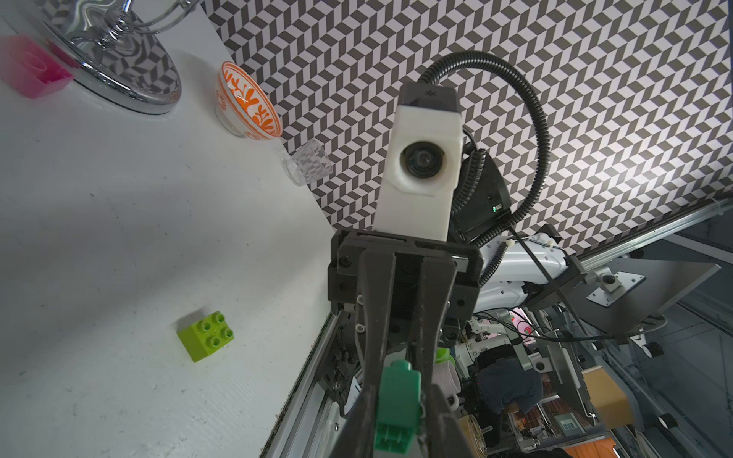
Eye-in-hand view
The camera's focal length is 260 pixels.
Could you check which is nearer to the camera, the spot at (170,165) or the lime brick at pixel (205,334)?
lime brick at pixel (205,334)
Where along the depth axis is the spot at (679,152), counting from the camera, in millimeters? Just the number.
586
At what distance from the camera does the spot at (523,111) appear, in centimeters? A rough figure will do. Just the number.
58
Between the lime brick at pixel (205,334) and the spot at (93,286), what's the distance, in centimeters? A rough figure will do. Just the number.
9
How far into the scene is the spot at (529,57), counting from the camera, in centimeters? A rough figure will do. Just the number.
54
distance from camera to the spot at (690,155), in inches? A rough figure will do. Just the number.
23
